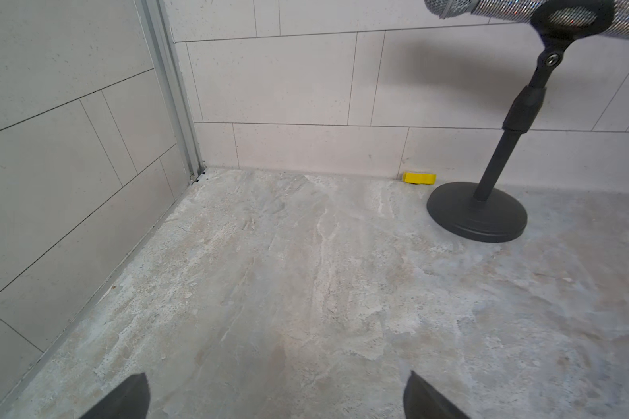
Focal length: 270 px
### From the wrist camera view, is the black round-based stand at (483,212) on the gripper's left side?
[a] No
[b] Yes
[a] No

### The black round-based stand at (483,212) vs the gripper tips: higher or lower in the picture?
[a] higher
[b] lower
[a] higher

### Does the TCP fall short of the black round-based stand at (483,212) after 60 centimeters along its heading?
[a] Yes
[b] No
[b] No

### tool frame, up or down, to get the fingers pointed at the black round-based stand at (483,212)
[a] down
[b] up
[a] down

